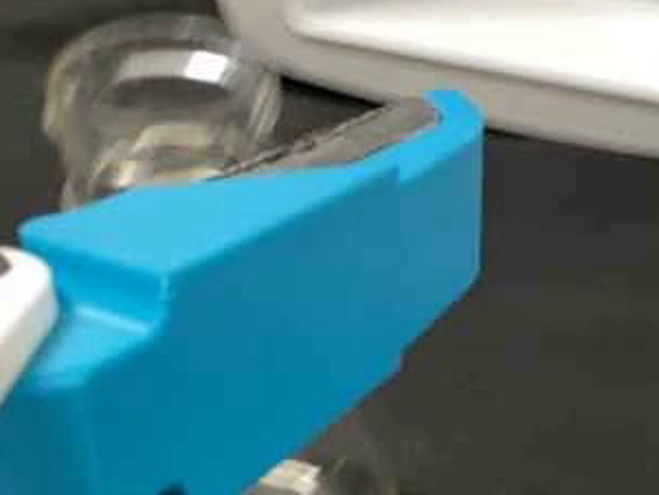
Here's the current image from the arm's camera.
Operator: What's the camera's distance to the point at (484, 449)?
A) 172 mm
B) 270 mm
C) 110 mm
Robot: B)
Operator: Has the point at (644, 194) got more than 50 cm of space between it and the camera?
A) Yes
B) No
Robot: B)
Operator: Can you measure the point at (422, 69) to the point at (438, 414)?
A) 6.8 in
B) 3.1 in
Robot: A)
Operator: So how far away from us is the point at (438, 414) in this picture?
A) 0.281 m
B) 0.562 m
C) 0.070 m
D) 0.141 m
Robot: A)
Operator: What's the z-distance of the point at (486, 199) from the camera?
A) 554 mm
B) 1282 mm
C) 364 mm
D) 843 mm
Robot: C)
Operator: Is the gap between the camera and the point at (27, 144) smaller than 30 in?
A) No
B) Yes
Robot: B)
